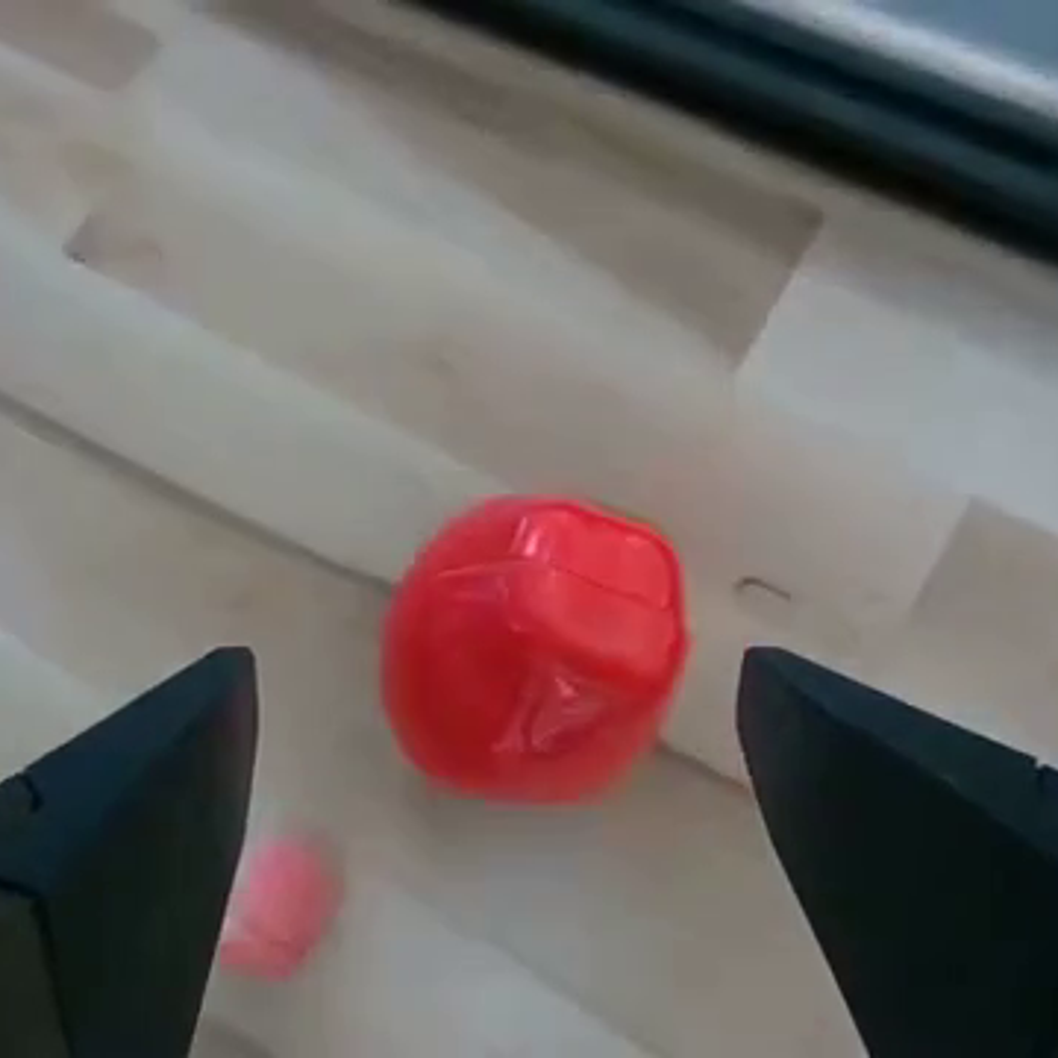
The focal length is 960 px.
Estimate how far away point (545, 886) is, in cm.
20.2
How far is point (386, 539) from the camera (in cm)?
22.1
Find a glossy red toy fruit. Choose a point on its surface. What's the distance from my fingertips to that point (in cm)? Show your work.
Where the fingertips would meet: pixel (525, 687), depth: about 10.9 cm
Glossy red toy fruit: pixel (533, 648), depth: about 16.0 cm
Ahead = object depth - fingertip depth = 16.0 - 10.9 = 5.1 cm
Right of the fingertips: about 0.6 cm
Down from the fingertips: about 0.2 cm
Distance = sqrt(ahead^2 + right^2 + down^2) = sqrt(5.1^2 + 0.6^2 + 0.2^2) = 5.1 cm
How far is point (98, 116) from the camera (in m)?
0.255
